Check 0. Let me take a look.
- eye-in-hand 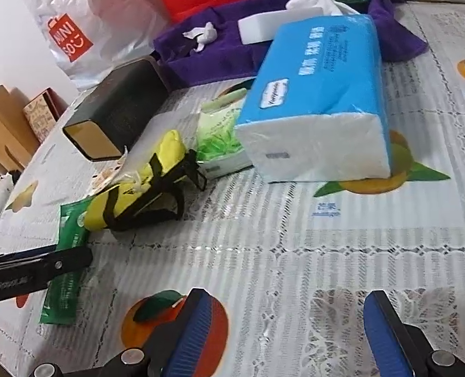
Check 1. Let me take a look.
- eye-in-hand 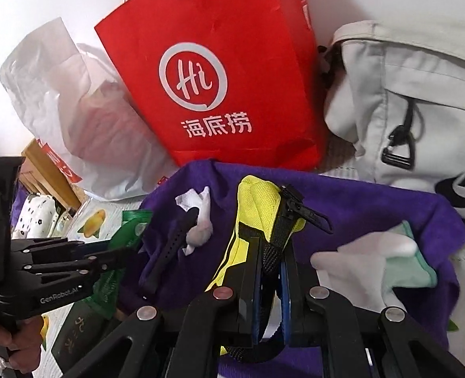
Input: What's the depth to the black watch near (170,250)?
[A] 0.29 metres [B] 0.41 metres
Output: A
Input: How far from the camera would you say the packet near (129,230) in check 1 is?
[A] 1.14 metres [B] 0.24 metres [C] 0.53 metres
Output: B
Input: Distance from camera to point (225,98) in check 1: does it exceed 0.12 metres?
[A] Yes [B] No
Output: A
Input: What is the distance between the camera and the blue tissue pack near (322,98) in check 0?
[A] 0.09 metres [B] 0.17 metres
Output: B
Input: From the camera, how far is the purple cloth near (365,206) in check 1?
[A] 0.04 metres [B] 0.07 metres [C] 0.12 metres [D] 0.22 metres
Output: D
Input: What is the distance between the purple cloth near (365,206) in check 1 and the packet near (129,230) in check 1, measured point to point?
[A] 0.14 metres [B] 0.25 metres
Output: B
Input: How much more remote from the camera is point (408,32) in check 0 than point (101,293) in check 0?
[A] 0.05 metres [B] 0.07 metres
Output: A
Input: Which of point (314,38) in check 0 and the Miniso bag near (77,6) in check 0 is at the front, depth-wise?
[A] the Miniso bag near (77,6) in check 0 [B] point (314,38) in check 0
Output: B
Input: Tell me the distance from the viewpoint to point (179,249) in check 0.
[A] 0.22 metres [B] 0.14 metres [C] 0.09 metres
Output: A
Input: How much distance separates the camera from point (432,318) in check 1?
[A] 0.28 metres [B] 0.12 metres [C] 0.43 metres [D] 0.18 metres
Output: B
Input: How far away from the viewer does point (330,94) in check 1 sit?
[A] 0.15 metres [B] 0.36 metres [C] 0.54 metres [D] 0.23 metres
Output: D
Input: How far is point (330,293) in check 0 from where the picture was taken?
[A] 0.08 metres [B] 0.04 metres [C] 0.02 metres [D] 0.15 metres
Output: D
